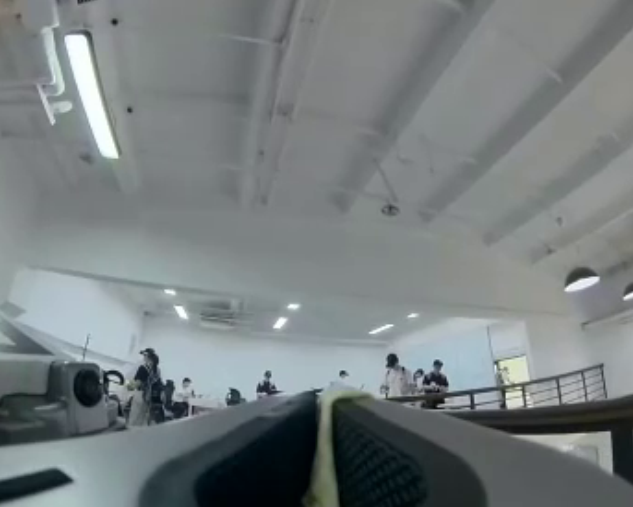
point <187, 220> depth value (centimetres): 319.4
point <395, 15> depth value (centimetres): 172.5
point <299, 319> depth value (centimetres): 530.7
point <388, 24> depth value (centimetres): 180.3
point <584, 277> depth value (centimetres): 270.0
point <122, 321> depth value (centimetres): 488.8
